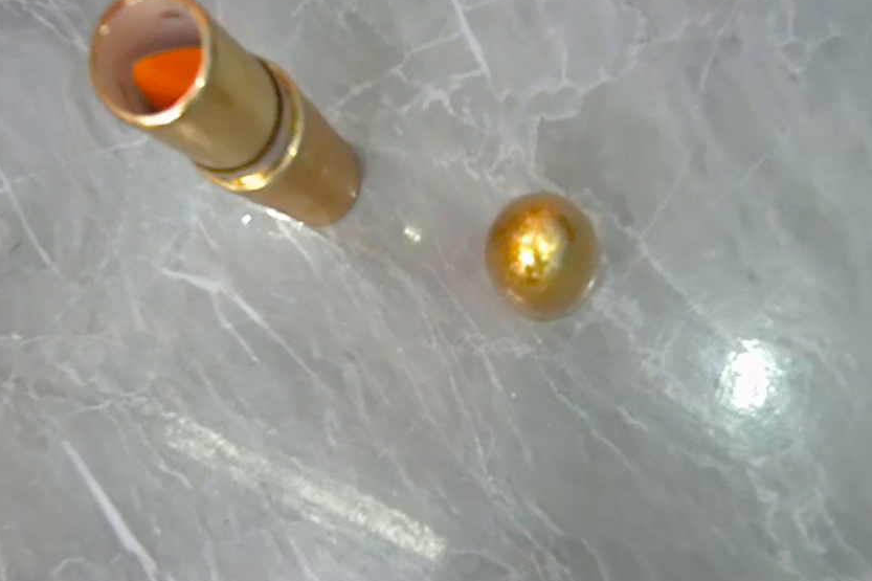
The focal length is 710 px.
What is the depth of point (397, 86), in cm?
14.1
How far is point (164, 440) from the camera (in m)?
0.148
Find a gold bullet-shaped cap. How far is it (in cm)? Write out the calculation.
Pixel: (542, 254)
Endpoints: (500, 212), (585, 296)
Span in the image = √((585 − 500)² + (296 − 212)²) = 120 px
Real span ≈ 1.8 cm
Depth = focal length × real span ÷ span in the image = 710 × 1.8 ÷ 120 = 10.7 cm
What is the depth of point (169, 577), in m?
0.148
